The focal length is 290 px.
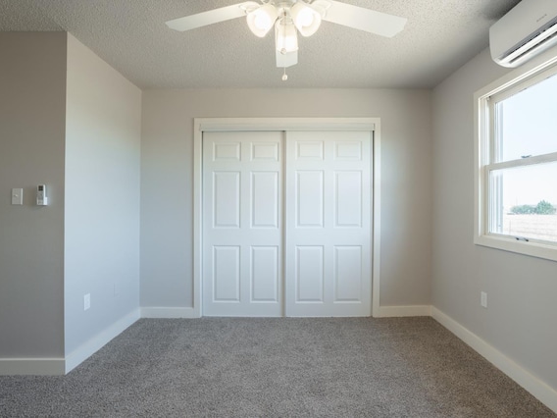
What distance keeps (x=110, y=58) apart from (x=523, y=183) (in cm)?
329

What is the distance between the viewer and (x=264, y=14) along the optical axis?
1.40 metres

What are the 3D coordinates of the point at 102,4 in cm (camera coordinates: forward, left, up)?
(179, 106, 124)

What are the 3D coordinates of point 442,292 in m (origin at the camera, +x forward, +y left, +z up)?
(2.80, -1.61, -0.82)

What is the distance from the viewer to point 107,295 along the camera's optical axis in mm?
2546

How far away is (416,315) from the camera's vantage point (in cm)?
299

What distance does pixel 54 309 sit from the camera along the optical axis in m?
2.06

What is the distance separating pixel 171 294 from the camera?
306cm

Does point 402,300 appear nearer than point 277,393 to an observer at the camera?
No

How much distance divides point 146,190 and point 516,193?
324 cm

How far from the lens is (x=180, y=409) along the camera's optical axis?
1680 millimetres

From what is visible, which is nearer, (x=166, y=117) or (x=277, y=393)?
(x=277, y=393)

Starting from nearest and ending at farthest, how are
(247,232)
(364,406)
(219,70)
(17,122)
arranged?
1. (364,406)
2. (17,122)
3. (219,70)
4. (247,232)

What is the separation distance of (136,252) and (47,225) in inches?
40.1

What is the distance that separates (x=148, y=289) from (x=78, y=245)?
1043 millimetres

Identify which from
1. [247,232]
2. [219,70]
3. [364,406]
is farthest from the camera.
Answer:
[247,232]

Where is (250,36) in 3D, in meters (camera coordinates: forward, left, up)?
(2.09, 0.20, 1.23)

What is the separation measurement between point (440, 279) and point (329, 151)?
1.69 metres

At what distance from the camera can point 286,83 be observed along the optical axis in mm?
2897

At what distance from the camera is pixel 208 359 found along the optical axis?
7.28 feet

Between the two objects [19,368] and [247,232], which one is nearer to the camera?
[19,368]

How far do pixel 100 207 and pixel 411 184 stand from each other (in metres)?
2.92

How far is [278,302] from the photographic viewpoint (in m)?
3.07
